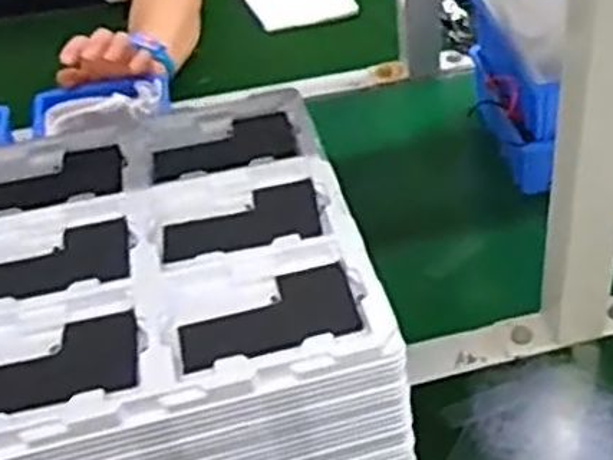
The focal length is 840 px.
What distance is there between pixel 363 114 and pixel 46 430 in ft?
1.747

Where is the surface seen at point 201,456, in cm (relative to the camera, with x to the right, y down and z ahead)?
(-6.0, 13.4, 50.0)

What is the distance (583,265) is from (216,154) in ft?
0.958

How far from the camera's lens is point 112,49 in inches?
34.69

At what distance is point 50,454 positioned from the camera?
47.5cm

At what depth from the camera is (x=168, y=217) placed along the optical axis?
2.006 feet

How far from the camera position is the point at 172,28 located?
105.8 centimetres

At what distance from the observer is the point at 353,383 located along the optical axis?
489mm

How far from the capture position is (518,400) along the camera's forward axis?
60.3cm

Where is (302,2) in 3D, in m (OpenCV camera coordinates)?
(0.001, -0.299, 1.170)

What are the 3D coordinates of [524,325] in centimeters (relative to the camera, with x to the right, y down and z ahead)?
(17.5, 7.6, 65.1)

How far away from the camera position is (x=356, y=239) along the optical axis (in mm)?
559

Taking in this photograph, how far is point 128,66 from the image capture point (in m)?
0.915

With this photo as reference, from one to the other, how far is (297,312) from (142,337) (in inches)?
3.61

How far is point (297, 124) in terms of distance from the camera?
0.687 metres

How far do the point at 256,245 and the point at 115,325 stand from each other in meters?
0.105

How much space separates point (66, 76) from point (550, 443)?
2.044 ft
